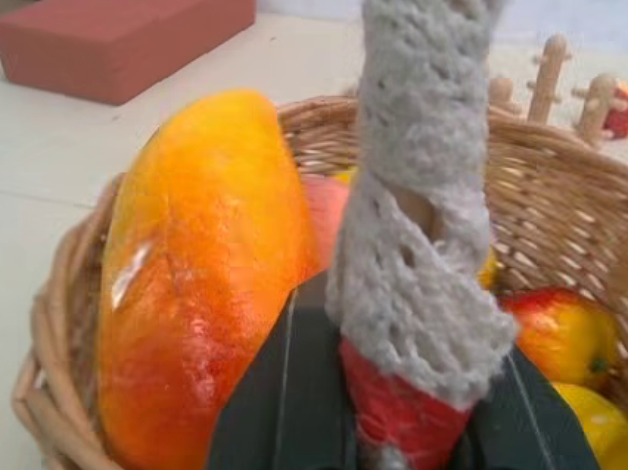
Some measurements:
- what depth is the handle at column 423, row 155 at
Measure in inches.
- It's 2.3 inches away.
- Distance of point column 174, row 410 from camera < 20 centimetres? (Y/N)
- Y
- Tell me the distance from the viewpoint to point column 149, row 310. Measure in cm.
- It's 12.9 centimetres away.
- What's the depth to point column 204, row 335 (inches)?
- About 4.8 inches from the camera.
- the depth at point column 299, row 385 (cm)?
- 6.3 centimetres or so.
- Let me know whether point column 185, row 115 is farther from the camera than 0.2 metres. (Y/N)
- N
